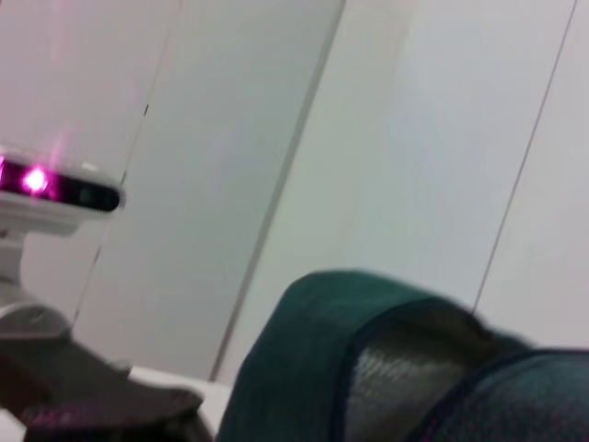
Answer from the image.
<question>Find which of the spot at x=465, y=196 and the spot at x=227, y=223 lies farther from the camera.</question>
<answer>The spot at x=227, y=223 lies farther out.</answer>
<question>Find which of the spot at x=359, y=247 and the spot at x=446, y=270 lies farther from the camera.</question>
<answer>The spot at x=359, y=247 lies farther out.</answer>
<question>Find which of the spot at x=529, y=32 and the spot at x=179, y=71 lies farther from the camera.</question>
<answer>The spot at x=179, y=71 lies farther out.</answer>
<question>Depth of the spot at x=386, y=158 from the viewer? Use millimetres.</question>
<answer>Depth: 846 millimetres.</answer>
